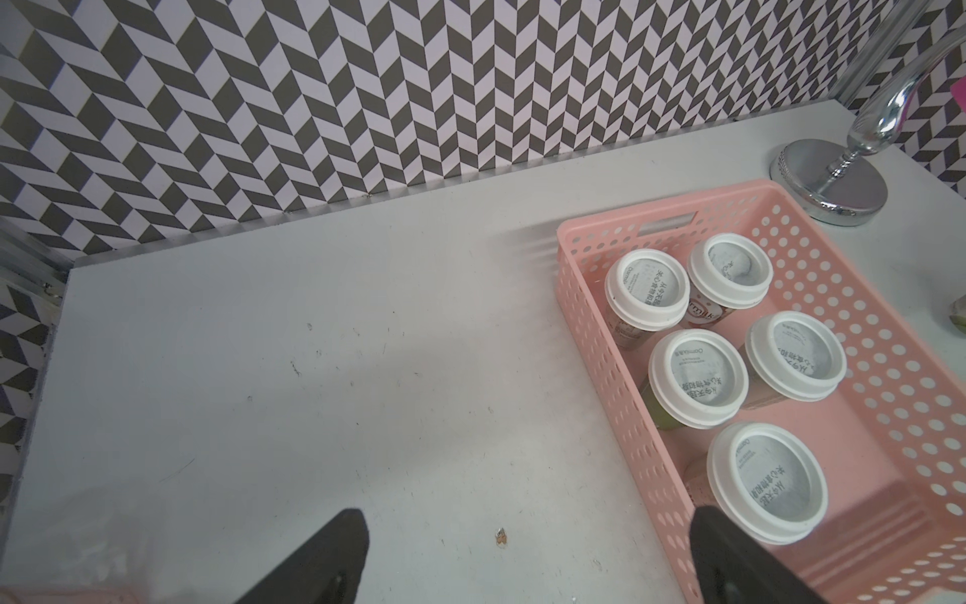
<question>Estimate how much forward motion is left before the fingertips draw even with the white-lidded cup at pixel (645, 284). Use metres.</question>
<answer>0.221 m.</answer>
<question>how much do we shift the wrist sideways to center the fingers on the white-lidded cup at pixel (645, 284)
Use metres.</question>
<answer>0.120 m right.</answer>
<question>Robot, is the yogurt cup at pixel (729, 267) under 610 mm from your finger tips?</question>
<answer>Yes.</answer>
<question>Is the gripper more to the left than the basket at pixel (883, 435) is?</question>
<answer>Yes.</answer>
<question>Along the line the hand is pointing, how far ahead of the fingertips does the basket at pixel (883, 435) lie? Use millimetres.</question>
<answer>170 mm.</answer>
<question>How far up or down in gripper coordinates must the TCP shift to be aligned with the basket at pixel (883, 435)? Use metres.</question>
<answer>0.137 m down.</answer>
